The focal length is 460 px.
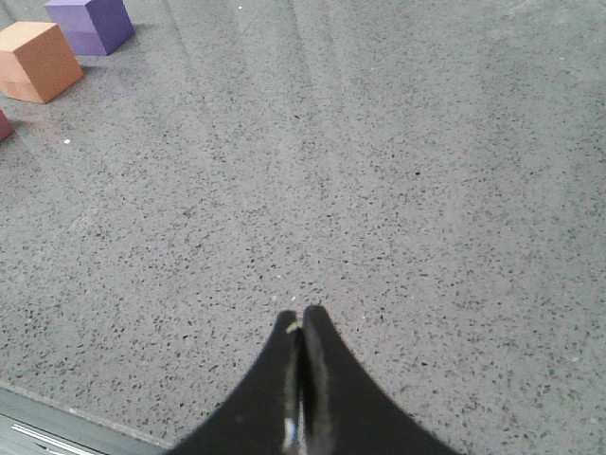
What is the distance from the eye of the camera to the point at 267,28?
0.528 metres

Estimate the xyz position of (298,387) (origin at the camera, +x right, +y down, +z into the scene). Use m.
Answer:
(-0.001, 0.030, 0.083)

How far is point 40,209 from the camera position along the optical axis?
1.192 feet

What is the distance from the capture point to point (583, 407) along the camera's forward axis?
7.57 inches

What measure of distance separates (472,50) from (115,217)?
32.7 centimetres

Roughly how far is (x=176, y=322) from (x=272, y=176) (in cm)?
12.7

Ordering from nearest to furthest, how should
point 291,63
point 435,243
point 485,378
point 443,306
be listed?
point 485,378
point 443,306
point 435,243
point 291,63

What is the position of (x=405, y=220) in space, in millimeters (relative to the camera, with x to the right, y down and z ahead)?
(61, 2, 284)

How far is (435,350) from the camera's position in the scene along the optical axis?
0.222 metres

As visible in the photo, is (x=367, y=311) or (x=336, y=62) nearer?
(x=367, y=311)

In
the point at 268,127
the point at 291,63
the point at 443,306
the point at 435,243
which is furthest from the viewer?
the point at 291,63

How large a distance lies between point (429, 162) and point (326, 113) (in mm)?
107

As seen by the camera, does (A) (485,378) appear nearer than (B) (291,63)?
Yes

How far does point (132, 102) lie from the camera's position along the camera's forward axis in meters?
0.464

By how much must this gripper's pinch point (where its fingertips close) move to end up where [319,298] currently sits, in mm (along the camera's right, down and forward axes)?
(6, 12, 137)

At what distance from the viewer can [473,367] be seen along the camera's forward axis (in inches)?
8.36

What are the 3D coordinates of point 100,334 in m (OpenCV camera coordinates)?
(-0.117, 0.066, 0.265)

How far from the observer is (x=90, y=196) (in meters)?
0.363

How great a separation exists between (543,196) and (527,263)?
0.178 feet

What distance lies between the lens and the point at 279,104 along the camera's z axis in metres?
0.407

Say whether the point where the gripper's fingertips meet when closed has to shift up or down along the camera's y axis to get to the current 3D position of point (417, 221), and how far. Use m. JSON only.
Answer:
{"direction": "up", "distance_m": 0.030}

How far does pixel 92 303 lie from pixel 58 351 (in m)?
0.032

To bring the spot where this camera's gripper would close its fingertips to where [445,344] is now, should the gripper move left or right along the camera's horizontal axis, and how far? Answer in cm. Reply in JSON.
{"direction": "right", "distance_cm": 6.6}

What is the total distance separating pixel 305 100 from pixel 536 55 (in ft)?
0.638

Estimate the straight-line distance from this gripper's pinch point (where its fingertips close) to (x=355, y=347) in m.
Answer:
0.119

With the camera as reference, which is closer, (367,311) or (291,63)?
(367,311)

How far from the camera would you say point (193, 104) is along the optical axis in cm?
43.6
